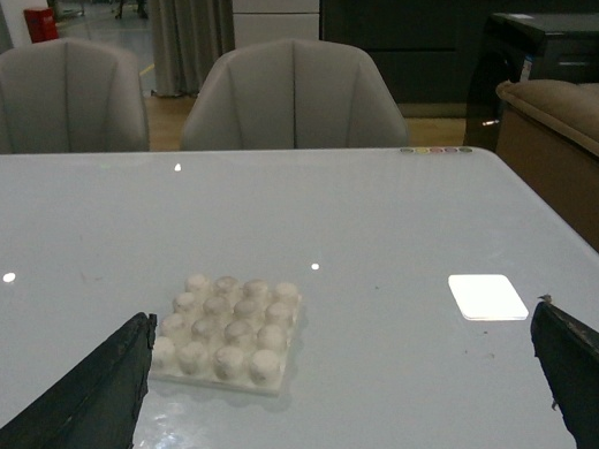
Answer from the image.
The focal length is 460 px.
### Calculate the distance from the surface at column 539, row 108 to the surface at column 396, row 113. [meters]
0.785 meters

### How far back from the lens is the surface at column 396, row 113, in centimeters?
95.4 centimeters

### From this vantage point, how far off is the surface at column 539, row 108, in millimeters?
1477 millimeters

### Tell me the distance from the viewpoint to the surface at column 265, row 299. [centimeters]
50.6 centimeters

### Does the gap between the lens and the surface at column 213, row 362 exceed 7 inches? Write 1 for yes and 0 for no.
1

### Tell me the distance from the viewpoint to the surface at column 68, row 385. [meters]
0.075 meters

